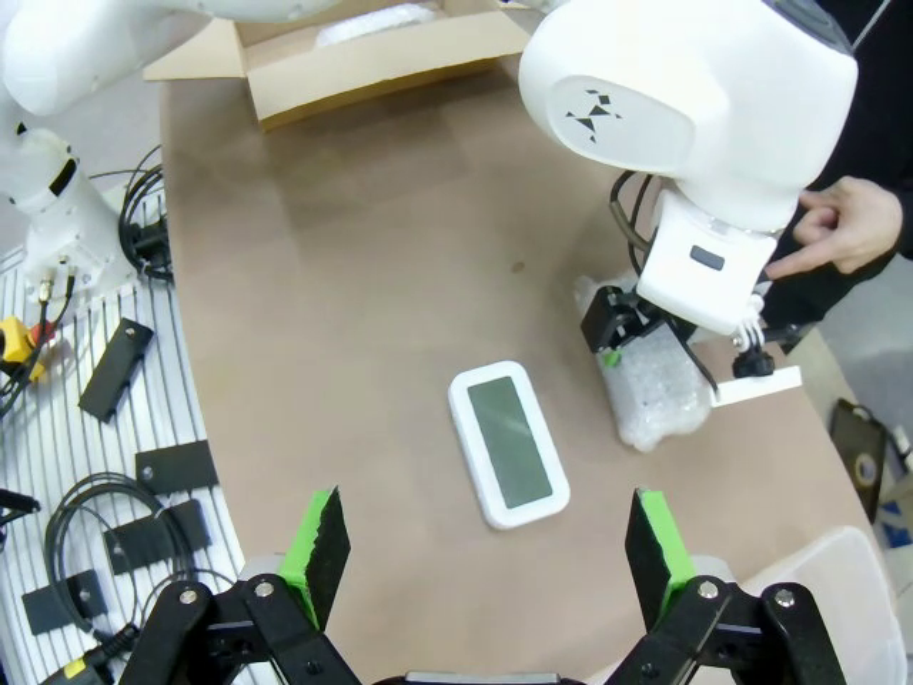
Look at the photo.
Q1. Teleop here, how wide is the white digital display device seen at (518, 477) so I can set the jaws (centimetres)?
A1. The span of the white digital display device seen at (518, 477) from edge to edge is 7.0 cm.

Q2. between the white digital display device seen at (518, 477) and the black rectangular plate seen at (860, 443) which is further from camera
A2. Of the white digital display device seen at (518, 477) and the black rectangular plate seen at (860, 443), the one farther from the camera is the black rectangular plate.

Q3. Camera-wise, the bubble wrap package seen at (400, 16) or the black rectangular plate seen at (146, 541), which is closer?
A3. Comparing the bubble wrap package seen at (400, 16) and the black rectangular plate seen at (146, 541), the smaller distance from the camera belongs to the black rectangular plate.

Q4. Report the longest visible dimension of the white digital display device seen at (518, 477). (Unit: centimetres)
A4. Taking its longest dimension, the white digital display device seen at (518, 477) measures about 13.6 cm.

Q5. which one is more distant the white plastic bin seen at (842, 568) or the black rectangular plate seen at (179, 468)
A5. Given the white plastic bin seen at (842, 568) and the black rectangular plate seen at (179, 468), the farther one from the lens is the black rectangular plate.

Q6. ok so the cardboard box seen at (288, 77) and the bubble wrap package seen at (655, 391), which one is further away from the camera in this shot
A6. Between the cardboard box seen at (288, 77) and the bubble wrap package seen at (655, 391), the greater distance from the camera belongs to the cardboard box.

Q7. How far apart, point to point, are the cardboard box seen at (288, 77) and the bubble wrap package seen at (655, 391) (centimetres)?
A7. The estimated distance from the bubble wrap package seen at (655, 391) to the cardboard box seen at (288, 77) is 51.2 cm.

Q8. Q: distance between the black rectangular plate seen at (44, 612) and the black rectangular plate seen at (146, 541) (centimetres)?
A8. A straight line from the black rectangular plate seen at (44, 612) to the black rectangular plate seen at (146, 541) would be 21.4 cm long.

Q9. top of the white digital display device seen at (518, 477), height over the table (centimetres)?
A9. The top of the white digital display device seen at (518, 477) is 4.7 cm above the table.

